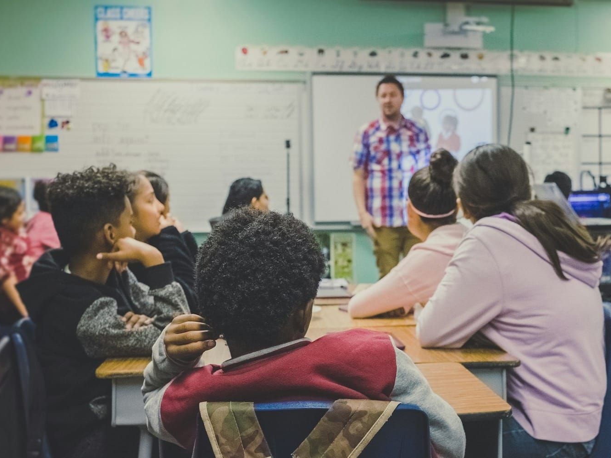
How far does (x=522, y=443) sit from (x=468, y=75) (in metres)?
4.15

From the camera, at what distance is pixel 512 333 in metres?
1.50

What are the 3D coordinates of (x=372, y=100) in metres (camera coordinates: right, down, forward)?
(0.53, -1.03, 4.94)

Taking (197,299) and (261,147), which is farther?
(261,147)

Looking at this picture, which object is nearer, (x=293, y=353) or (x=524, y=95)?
(x=293, y=353)

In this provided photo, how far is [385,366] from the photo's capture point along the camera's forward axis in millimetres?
879

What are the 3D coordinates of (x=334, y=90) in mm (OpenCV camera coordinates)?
(230, -1098, 4907)

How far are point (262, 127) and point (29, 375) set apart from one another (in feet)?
11.7

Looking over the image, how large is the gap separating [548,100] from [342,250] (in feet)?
7.07

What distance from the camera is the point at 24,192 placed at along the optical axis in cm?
470

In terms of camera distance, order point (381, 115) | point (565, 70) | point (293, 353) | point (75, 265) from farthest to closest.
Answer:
point (565, 70) > point (381, 115) > point (75, 265) > point (293, 353)

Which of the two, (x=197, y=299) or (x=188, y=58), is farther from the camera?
(x=188, y=58)

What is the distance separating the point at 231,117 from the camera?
191 inches

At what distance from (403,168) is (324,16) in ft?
4.82

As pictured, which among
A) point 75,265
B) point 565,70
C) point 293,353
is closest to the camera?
point 293,353

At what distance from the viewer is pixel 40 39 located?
4.72 metres

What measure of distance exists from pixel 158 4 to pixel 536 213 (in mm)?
4088

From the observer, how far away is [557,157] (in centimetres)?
525

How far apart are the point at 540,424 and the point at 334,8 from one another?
13.9 feet

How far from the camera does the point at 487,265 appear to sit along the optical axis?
1.47 metres

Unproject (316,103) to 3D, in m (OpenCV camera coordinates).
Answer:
(0.09, -1.00, 4.90)

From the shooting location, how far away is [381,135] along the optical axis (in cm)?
446

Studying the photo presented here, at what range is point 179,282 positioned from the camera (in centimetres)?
195
